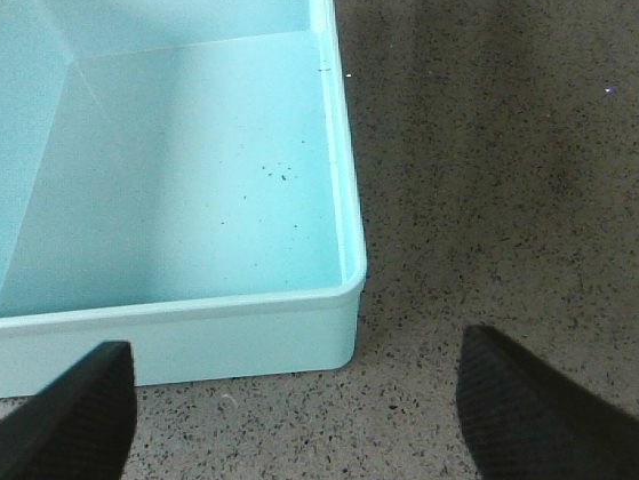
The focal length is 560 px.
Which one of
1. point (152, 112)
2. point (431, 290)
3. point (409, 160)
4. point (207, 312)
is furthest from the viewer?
point (152, 112)

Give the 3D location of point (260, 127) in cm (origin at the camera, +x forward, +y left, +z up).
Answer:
(41.3, 4.4, 8.4)

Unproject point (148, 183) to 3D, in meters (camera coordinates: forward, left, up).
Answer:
(0.391, 0.120, 0.040)

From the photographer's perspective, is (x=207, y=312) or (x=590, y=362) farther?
(x=590, y=362)

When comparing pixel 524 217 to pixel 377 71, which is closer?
pixel 524 217

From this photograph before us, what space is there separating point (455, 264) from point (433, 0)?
0.264 meters

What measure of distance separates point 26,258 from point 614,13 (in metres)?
0.474

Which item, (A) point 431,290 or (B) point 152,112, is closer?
(A) point 431,290

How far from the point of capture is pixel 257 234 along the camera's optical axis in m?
0.359

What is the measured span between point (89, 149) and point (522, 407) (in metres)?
0.397

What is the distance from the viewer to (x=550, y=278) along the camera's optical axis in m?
0.327

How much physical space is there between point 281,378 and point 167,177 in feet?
0.560

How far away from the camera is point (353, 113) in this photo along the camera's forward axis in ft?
1.369

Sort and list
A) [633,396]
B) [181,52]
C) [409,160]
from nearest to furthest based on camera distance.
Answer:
[633,396], [409,160], [181,52]

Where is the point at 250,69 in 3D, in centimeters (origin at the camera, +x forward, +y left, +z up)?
(45.1, 5.6, 13.9)

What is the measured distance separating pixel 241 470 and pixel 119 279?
0.463 feet

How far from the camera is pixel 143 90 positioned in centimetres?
44.7

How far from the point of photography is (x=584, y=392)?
0.085 meters

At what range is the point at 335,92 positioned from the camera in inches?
11.05

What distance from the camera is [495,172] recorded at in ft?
1.226

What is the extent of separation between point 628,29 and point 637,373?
0.283 meters

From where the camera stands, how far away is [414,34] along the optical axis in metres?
0.460

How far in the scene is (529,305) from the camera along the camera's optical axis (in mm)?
319
